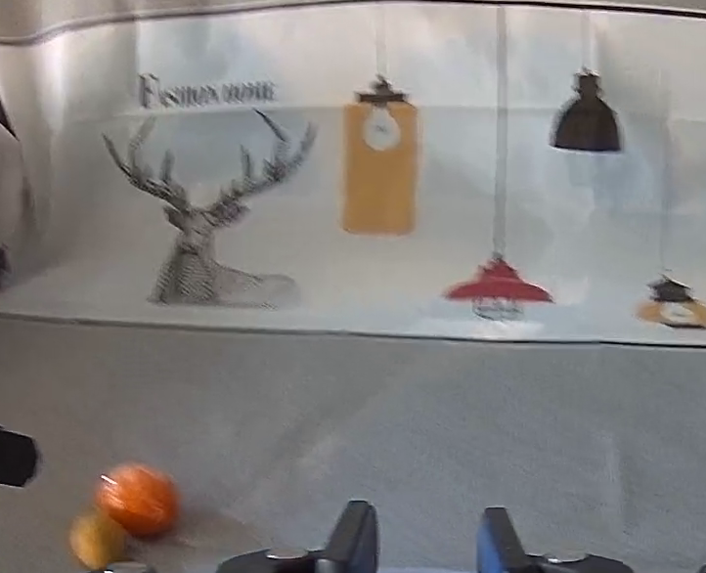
Could you tell me how far apart pixel <571, 38> and pixel <486, 262> really are? (Unit: m) Use a full sentence.
Answer:
The straight-line distance between pixel <571, 38> and pixel <486, 262> is 0.199 m.
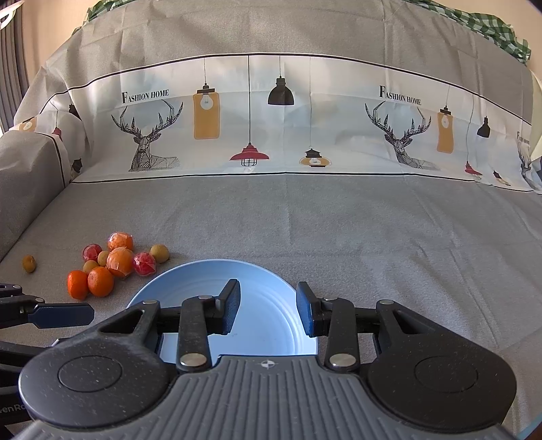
Could you tell me how far apart pixel <470, 103> and pixel <338, 418> really are? (Unit: m) Use a full sentence.
Answer:
The straight-line distance between pixel <470, 103> and pixel <338, 418> is 0.808 m.
